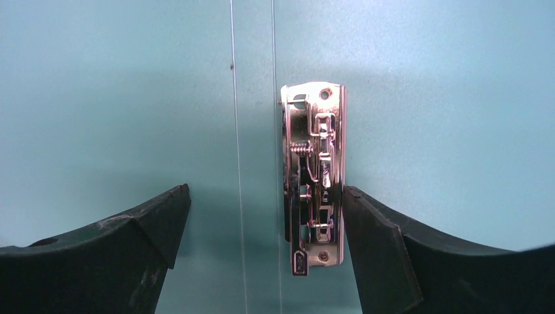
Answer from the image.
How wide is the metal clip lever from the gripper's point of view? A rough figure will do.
Somewhere near 3 centimetres.

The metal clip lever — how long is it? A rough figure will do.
Best guess, 9 centimetres.

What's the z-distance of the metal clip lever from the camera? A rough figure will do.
It's about 14 centimetres away.

